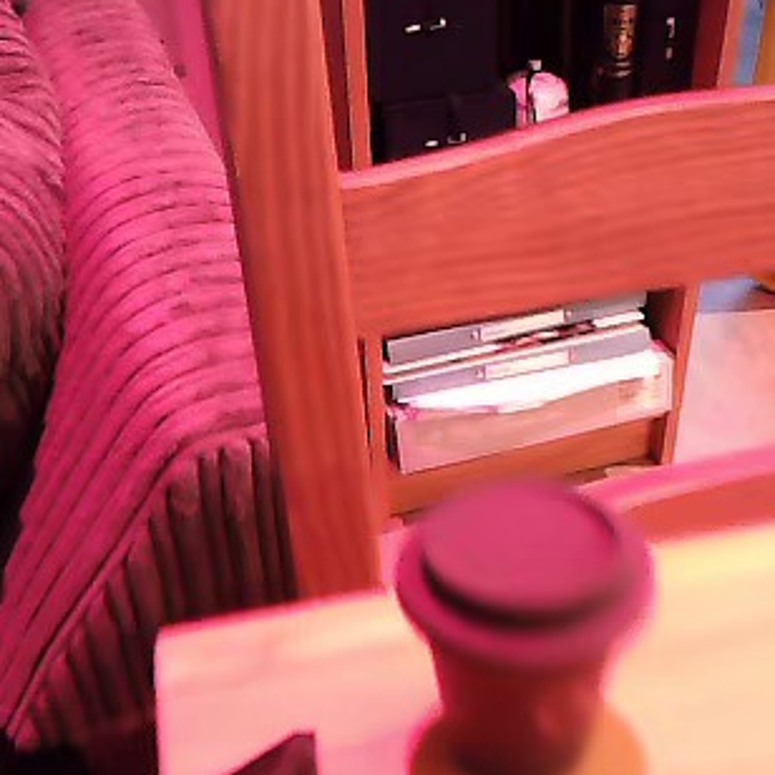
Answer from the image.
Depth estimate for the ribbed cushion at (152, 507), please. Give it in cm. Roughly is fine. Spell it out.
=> forty-nine centimetres
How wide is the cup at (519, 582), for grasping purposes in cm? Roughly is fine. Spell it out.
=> three centimetres
